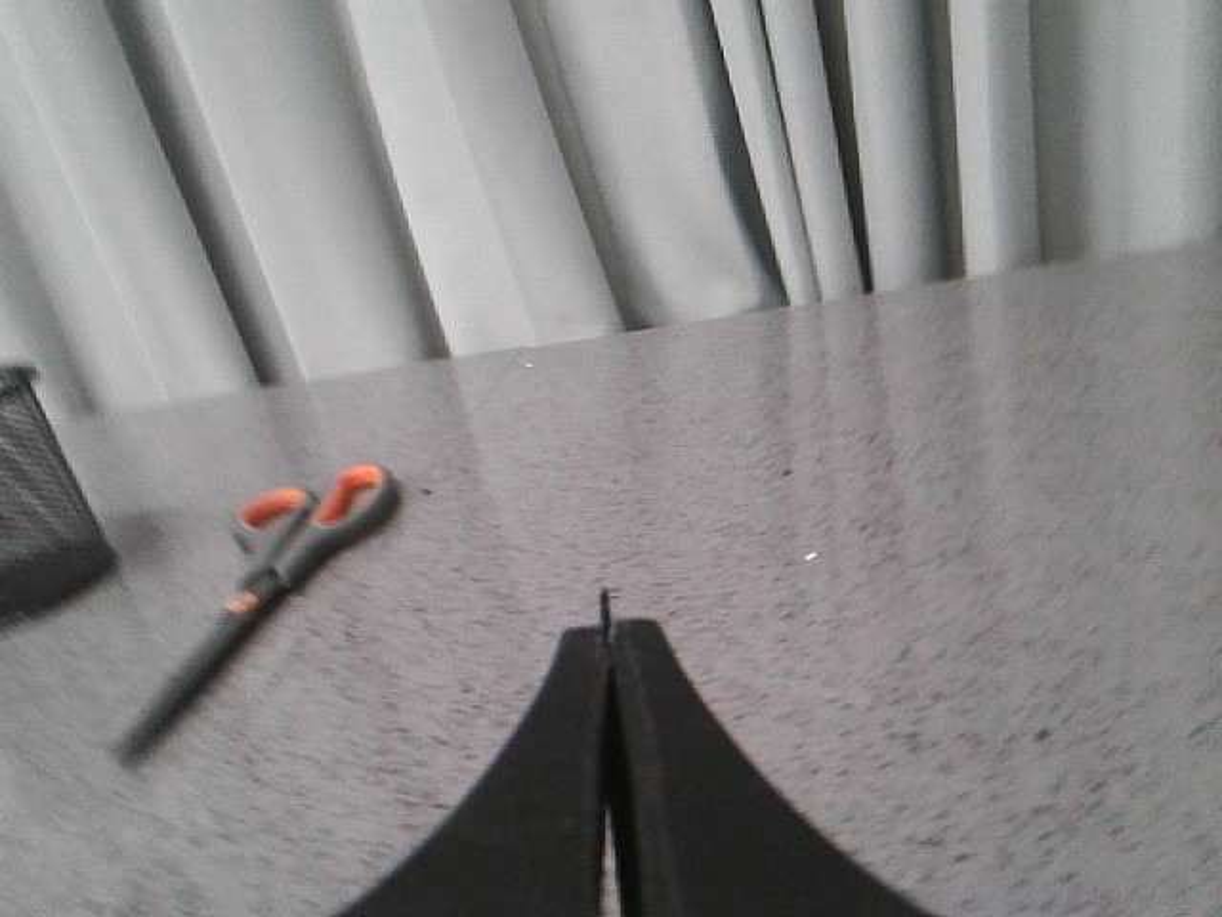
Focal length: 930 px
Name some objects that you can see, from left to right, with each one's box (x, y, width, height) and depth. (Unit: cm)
- white curtain: [0, 0, 1222, 413]; 69.0 cm
- black mesh cup: [0, 365, 115, 250]; 42.8 cm
- orange and gray scissors: [118, 464, 281, 296]; 41.5 cm

